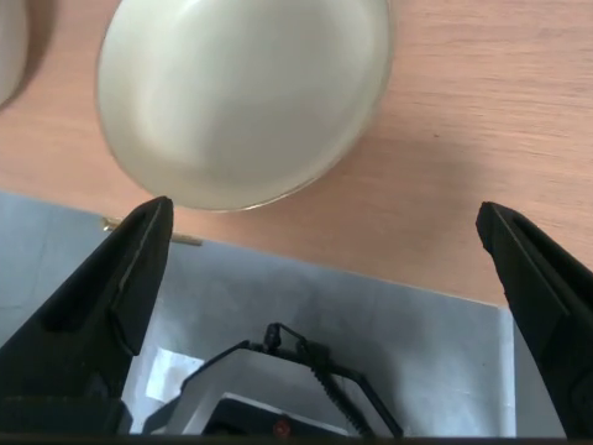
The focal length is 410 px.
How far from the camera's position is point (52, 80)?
252mm

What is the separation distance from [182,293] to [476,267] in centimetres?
94.6

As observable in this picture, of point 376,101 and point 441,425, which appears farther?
point 441,425

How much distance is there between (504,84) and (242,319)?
88.7cm

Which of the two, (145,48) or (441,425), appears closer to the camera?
(145,48)

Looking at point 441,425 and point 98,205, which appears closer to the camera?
point 98,205

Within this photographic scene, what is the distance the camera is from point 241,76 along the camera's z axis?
216mm

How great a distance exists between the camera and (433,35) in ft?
0.63

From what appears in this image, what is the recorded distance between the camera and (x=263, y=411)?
73.1cm

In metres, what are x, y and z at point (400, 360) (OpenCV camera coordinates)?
(0.229, 0.302, 0.885)

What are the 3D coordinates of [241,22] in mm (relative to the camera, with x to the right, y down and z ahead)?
(-30, -109, 220)

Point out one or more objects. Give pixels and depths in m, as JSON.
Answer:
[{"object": "cream bowl", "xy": [241, 92], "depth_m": 0.215}]

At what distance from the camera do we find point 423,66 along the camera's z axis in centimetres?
19.0

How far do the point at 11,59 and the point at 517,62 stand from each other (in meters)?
0.28

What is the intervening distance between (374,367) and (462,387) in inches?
7.25

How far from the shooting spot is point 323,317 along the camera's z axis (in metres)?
0.94

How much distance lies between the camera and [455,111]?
183 mm

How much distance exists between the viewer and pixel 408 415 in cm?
87.3
